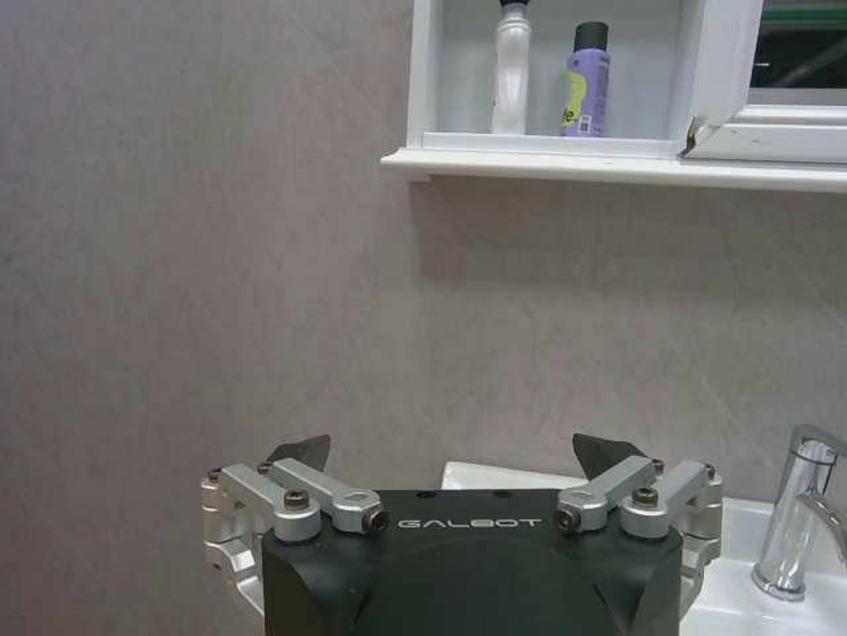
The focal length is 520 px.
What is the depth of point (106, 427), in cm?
78.3
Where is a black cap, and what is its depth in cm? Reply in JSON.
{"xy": [592, 33], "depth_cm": 53.2}
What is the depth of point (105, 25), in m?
0.682
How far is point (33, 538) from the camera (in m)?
0.841
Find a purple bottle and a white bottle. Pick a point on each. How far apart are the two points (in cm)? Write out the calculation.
Purple bottle: at (584, 119), depth ≈ 54.2 cm
White bottle: at (512, 29), depth ≈ 53.9 cm
Difference across the image ≈ 12.0 cm
Depth difference = 54.2 − 53.9 = 0.3 cm
Distance = √(difference across the image² + depth difference²) = √(12.0² + 0.3²) = 12.0 cm
